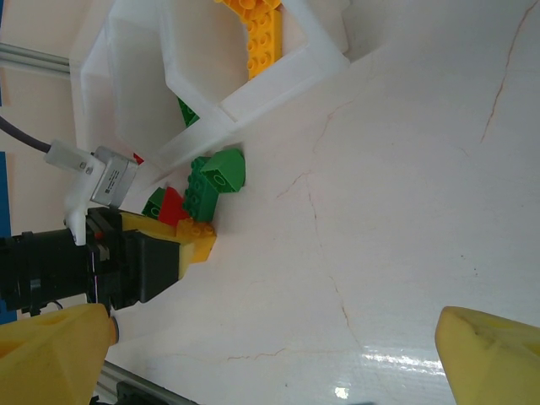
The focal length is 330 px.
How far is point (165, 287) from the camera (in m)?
0.29
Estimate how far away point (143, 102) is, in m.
0.36
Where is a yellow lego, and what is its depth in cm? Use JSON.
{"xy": [265, 29], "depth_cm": 27.7}
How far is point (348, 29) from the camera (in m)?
0.23
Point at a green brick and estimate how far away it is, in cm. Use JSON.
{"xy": [224, 170], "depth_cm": 30.1}
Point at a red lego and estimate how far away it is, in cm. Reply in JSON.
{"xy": [171, 213], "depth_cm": 38.5}
